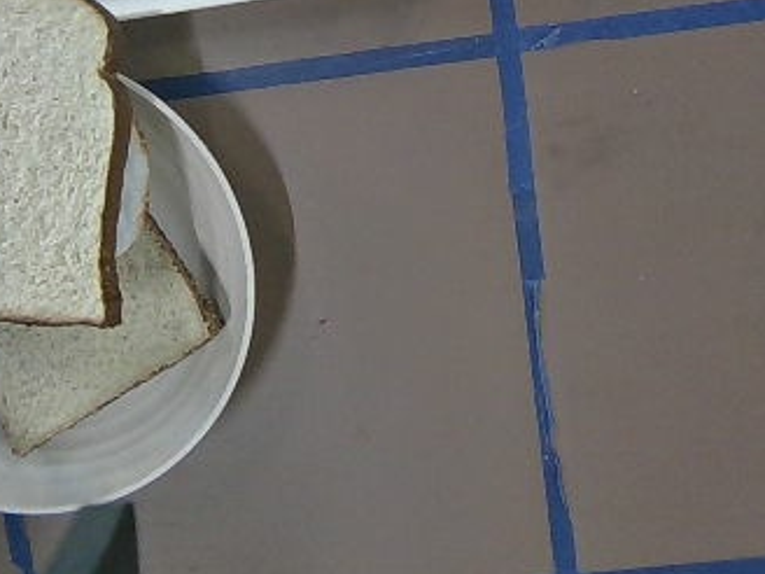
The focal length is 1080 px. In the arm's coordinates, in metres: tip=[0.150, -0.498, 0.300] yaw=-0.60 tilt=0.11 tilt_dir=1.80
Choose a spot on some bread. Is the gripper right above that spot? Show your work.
Bread: pixel (5, 106)
Going straight down, the gripper lands at: (468, 237)
Offset right in the image ≈ -0.180 m
Offset up in the image ≈ 0.060 m
Image right, in the arm's axes = (cos(yaw), sin(yaw)) = (cos(-0.60), sin(-0.60)) = (0.825, -0.565)
Image up, in the arm's axes = (-sin(yaw), cos(yaw)) = (0.565, 0.825)
Move = offset right × image right + offset up × image up = -0.180 × (0.825, -0.565) + 0.060 × (0.565, 0.825) = (-0.115, 0.151) m
Target = tip + move = (0.150, -0.498) + (-0.115, 0.151) = (0.035, -0.347) m
Distance to move = √((-0.115)² + 0.151²) = 0.190 m
Lined up (within 0.02 m)? 0.190 ≥ 0.02, so no
